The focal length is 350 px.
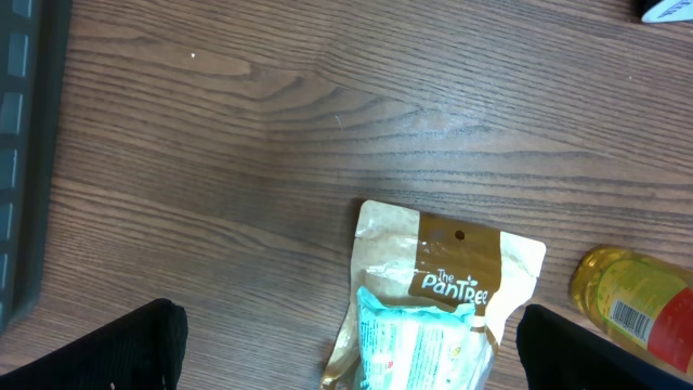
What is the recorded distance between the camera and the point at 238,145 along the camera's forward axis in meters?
0.271

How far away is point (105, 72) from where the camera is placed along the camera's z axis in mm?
265

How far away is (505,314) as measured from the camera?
0.270 metres

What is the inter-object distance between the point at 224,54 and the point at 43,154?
0.511ft

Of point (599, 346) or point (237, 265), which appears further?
point (237, 265)

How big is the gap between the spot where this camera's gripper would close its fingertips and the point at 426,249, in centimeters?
16.0

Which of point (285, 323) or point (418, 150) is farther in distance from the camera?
point (285, 323)

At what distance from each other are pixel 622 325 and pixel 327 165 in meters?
0.227

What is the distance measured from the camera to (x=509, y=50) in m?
0.257

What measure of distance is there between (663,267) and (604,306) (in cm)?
4.4

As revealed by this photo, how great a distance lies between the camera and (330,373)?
29.6 centimetres

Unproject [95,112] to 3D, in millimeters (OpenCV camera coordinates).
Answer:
(-194, -64, 269)

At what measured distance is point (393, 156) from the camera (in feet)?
0.885

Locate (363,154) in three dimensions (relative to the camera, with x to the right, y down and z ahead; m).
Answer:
(0.012, -0.031, 0.270)

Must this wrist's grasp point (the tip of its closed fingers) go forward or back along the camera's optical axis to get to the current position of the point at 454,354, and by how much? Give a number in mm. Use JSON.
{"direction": "forward", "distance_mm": 134}

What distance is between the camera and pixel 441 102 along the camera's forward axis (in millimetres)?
263

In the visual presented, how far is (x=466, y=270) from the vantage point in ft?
0.810

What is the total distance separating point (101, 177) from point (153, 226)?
5.6 cm

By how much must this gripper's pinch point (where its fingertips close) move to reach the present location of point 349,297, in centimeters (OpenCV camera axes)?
(0.2, 4.9, 19.1)

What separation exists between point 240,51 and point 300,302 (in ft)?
0.660

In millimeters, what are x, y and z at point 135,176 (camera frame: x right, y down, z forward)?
(-167, -15, 276)

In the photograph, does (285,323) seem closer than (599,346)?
No

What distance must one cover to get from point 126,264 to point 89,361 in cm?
26.1

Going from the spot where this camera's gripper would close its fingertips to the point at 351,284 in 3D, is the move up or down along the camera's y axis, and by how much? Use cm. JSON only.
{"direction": "down", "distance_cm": 3.1}

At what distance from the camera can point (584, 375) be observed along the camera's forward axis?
0.232 feet
